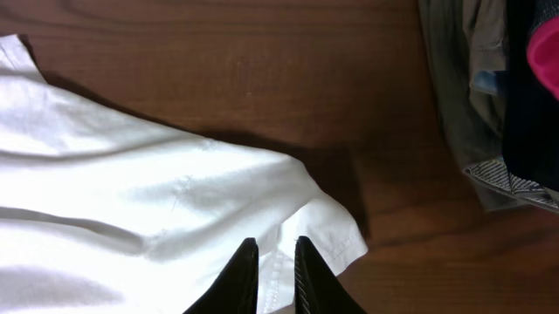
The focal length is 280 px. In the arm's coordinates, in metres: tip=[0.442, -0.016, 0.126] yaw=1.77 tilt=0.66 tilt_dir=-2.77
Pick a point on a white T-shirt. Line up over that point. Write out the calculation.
White T-shirt: pixel (136, 199)
Going straight down, the gripper lands at: (300, 236)
Gap right in the image ≈ -0.144 m
Gap up in the image ≈ 0.030 m
Image right, in the arm's axes = (cos(yaw), sin(yaw)) = (cos(1.77), sin(1.77)) = (-0.198, 0.980)
Image up, in the arm's axes = (-sin(yaw), cos(yaw)) = (-0.980, -0.198)
Move = gap right × image right + gap up × image up = -0.144 × (-0.198, 0.980) + 0.030 × (-0.980, -0.198) = (-0.001, -0.147) m
Target = tip + move = (0.442, -0.016) + (-0.001, -0.147) = (0.441, -0.163) m
Distance to move = √((-0.001)² + (-0.147)²) = 0.147 m
Lined up before moving (within 0.02 m)? 0.147 ≥ 0.02, so no
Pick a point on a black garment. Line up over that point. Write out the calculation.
Black garment: pixel (530, 138)
Going straight down, the gripper lands at: (300, 236)
Gap right in the image ≈ 0.132 m
Gap up in the image ≈ 0.058 m
Image right, in the arm's axes = (cos(yaw), sin(yaw)) = (cos(1.77), sin(1.77)) = (-0.198, 0.980)
Image up, in the arm's axes = (-sin(yaw), cos(yaw)) = (-0.980, -0.198)
Move = gap right × image right + gap up × image up = 0.132 × (-0.198, 0.980) + 0.058 × (-0.980, -0.198) = (-0.083, 0.118) m
Target = tip + move = (0.442, -0.016) + (-0.083, 0.118) = (0.359, 0.102) m
Distance to move = √((-0.083)² + 0.118²) = 0.144 m
Lined up before moving (within 0.02 m)? 0.144 ≥ 0.02, so no
